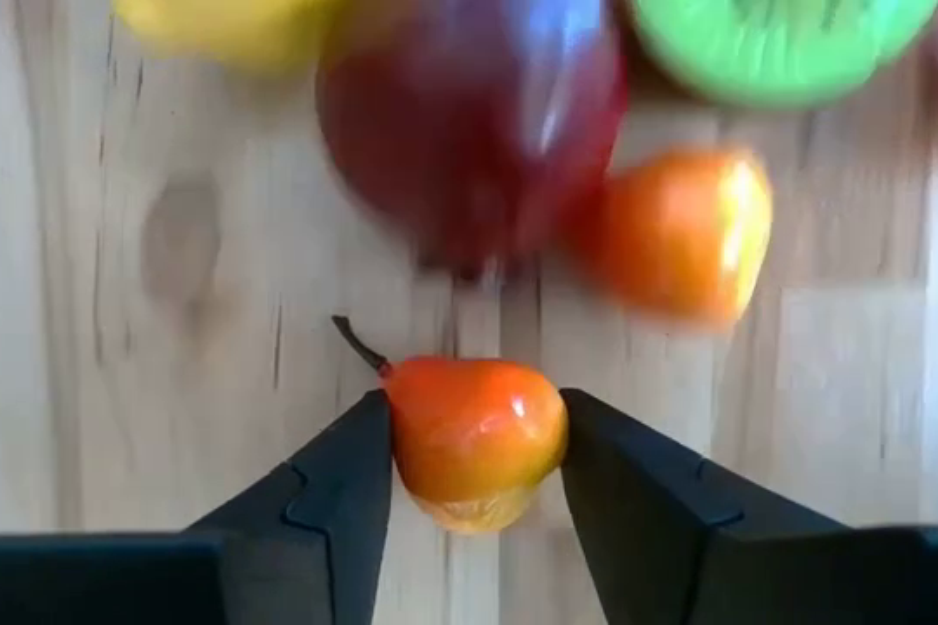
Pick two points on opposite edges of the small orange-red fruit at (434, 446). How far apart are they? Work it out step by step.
True span ≈ 2.4 cm
Edges: (420, 504), (456, 359)
Apparent span = sqrt((456 - 420)^2 + (504 - 359)^2) = 149 px
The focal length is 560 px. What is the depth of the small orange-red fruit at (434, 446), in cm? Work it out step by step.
Distance from the camera = focal length * true span / apparent span = 560 * 2.4 / 149 = 9.0 cm
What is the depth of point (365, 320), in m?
0.116
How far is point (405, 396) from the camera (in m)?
0.095
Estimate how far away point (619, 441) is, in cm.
8.0
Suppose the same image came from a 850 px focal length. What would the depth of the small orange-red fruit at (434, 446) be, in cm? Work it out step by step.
Distance from the camera = focal length * true span / apparent span = 850 * 2.4 / 149 = 13.7 cm
